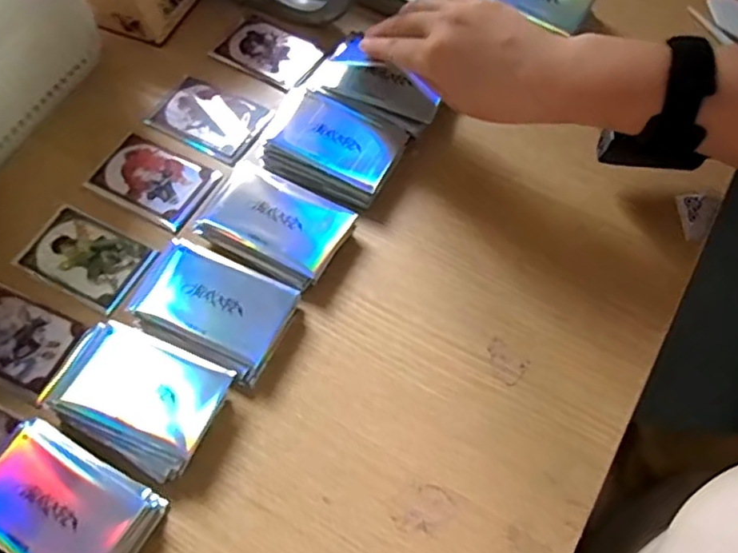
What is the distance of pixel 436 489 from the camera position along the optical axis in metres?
0.36

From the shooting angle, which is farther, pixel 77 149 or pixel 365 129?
pixel 77 149

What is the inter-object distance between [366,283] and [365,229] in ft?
0.14

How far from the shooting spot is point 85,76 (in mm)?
564

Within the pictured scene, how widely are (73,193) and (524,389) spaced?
38.2 centimetres

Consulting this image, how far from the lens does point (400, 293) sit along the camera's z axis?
427 mm

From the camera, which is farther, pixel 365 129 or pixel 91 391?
pixel 365 129

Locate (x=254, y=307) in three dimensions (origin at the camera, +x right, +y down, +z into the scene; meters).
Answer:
(-0.076, 0.021, 0.421)

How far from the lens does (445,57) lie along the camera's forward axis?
0.38 metres

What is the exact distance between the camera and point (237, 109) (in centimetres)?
51.9

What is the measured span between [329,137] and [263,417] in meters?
0.21

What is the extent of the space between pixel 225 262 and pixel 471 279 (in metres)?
0.17

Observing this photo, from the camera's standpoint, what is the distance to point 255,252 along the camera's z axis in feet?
1.44

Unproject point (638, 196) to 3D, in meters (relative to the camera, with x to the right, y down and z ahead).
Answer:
(0.205, -0.060, 0.436)

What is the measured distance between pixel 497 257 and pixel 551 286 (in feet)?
0.14

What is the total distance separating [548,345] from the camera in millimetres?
396

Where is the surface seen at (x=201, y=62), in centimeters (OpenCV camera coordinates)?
(-14.4, -18.7, 55.3)

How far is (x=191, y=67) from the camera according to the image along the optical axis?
0.55 m

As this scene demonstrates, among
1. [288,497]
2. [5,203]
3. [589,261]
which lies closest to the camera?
[288,497]

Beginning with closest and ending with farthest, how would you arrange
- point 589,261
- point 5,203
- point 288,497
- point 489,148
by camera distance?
point 288,497 < point 589,261 < point 489,148 < point 5,203

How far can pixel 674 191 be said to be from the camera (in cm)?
43.6

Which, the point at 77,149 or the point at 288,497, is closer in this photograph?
the point at 288,497

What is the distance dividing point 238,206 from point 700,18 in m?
0.43
